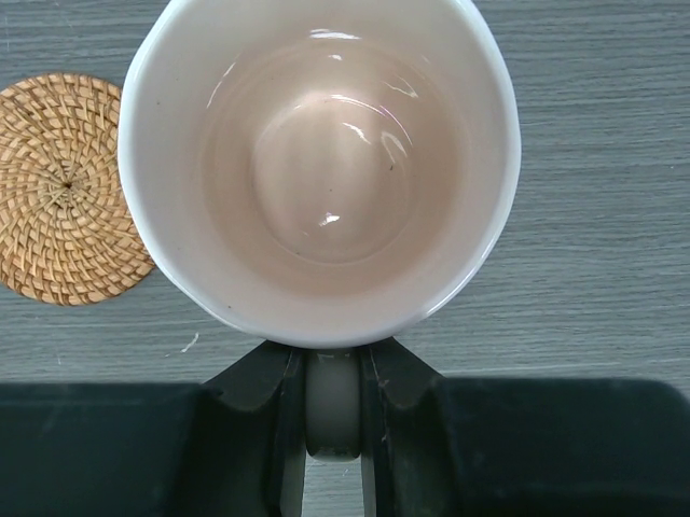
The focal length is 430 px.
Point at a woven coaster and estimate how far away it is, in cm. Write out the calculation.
Pixel: (72, 250)
Endpoints: (76, 75), (76, 304)
Size in pixels = 304 - 75 = 229 px
Real size ≈ 10.6 cm
Depth = focal length × real size / size in pixels = 430 × 10.6 / 229 = 19.9 cm
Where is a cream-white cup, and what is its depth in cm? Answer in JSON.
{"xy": [319, 150], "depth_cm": 12.7}
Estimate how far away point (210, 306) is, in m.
0.091
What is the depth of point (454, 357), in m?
0.205
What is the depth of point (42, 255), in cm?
19.7
